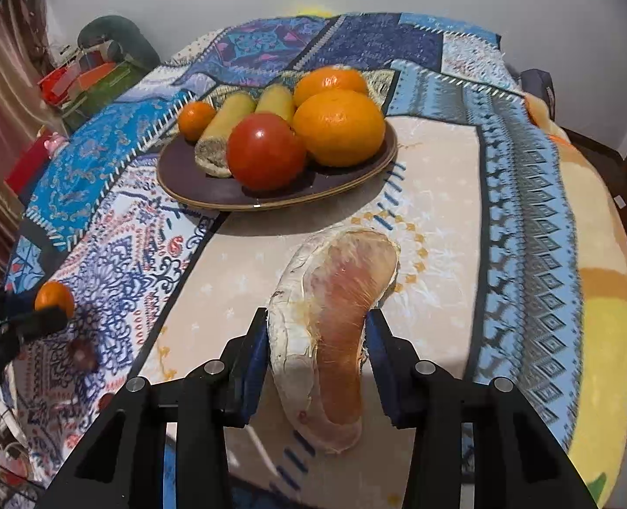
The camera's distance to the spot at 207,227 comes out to 7 inches.
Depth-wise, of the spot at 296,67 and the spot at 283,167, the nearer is the spot at 283,167.
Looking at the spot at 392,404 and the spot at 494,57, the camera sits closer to the spot at 392,404.
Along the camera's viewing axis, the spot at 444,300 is 5 inches out.
